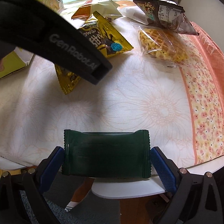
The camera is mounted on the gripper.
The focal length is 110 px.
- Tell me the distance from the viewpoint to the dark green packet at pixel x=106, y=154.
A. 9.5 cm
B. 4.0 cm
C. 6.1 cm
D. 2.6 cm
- A
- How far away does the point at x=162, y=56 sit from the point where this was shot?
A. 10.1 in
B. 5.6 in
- B
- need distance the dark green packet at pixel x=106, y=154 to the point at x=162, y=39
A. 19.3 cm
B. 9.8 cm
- A
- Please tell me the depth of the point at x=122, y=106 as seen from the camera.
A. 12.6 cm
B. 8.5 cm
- A
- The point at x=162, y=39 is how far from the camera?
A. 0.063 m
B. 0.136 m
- B
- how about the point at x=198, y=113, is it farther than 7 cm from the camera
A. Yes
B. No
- A
